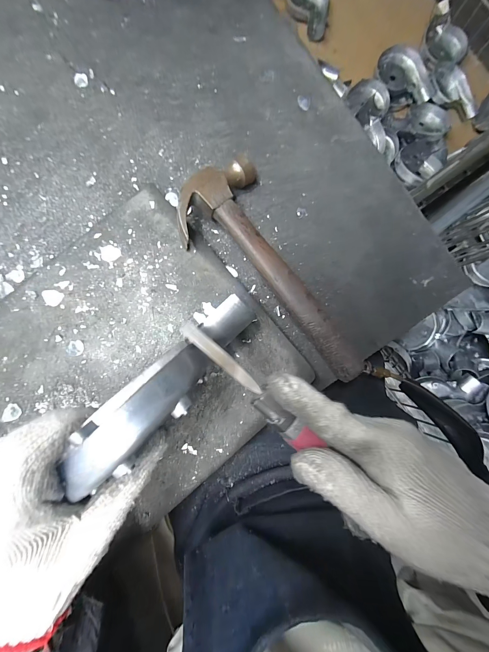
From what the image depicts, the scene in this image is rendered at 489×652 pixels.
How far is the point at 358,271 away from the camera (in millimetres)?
335

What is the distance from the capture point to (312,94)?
346mm

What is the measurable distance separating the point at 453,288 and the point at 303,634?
387 mm

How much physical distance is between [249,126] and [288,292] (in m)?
0.23

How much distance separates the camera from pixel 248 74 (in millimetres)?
343

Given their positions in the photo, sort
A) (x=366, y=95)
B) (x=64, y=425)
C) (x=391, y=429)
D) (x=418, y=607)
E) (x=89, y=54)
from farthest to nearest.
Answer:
(x=366, y=95) → (x=89, y=54) → (x=418, y=607) → (x=391, y=429) → (x=64, y=425)

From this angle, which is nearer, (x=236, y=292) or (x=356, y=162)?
(x=236, y=292)

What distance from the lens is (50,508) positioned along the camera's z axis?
137mm

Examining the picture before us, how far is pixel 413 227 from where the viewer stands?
0.34 metres

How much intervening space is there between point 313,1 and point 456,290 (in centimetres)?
127.7

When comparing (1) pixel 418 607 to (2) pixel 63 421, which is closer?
(2) pixel 63 421

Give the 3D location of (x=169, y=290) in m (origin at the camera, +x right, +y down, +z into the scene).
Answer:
(-0.085, -0.040, 0.298)

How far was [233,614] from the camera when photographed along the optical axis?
0.20 meters

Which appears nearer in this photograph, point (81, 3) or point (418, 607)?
point (418, 607)

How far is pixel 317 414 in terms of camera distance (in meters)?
0.18

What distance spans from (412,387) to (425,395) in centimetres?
2.0

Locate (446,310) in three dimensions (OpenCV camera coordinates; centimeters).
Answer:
(58.6, -4.4, 76.1)

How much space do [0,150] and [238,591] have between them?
1.784ft

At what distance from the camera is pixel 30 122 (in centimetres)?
33.6

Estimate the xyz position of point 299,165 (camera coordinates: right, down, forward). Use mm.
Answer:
(72, -208, 341)

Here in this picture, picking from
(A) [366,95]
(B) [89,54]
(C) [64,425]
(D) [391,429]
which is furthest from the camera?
(A) [366,95]

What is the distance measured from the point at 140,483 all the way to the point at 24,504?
2.49 inches

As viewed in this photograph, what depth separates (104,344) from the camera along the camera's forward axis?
293 mm
